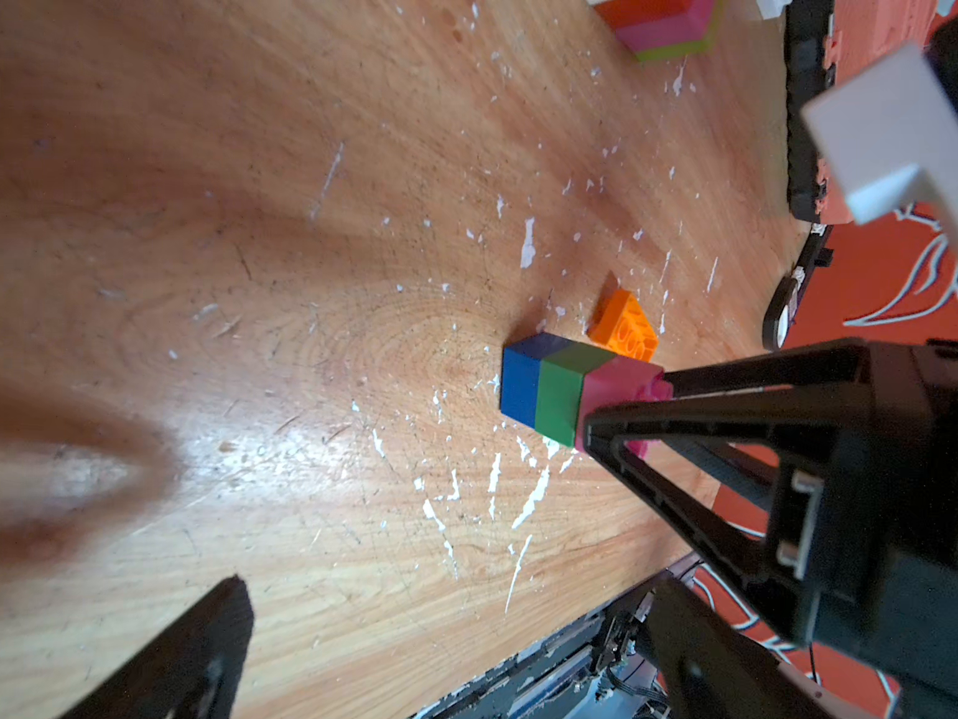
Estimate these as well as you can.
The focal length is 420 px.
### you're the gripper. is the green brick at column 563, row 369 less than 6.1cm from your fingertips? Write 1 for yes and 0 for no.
0

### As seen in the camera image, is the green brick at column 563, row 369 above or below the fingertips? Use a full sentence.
In the camera image, the green brick at column 563, row 369 is above the fingertips.

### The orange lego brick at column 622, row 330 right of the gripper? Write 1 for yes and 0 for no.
1

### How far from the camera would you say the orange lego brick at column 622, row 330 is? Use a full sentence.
The orange lego brick at column 622, row 330 lies at roughly 23.5cm from the camera.

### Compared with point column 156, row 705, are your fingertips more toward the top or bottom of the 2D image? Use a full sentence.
The fingertips are nearer the top of the 2D image than point column 156, row 705.

